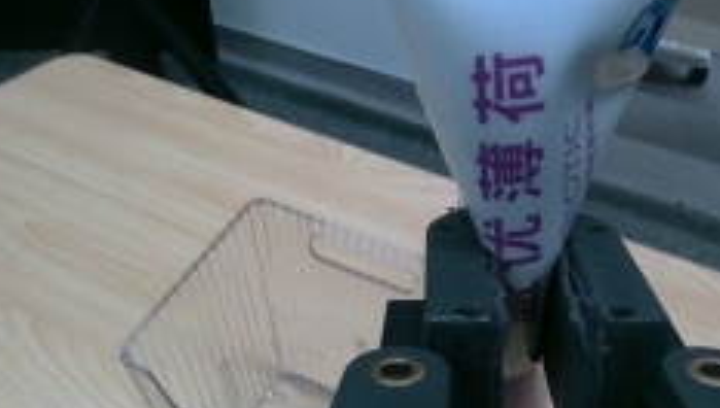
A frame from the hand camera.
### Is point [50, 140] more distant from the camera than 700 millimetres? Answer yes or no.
No.

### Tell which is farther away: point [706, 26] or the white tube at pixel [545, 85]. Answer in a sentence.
Of point [706, 26] and the white tube at pixel [545, 85], the more remote from the camera is point [706, 26].

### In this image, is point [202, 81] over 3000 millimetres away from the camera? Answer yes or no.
No.

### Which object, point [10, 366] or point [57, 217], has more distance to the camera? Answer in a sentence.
Of point [10, 366] and point [57, 217], the one with the larger depth is point [57, 217].

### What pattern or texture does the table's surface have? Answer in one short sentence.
The table has a light wood-grain pattern.

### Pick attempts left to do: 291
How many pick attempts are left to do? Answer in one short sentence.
There are 291 pick attempts left to do.

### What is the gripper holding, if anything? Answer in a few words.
A white tube with purple lettering

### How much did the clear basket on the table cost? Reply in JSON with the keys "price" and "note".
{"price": null, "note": "The basket's price can't be told from the photo."}

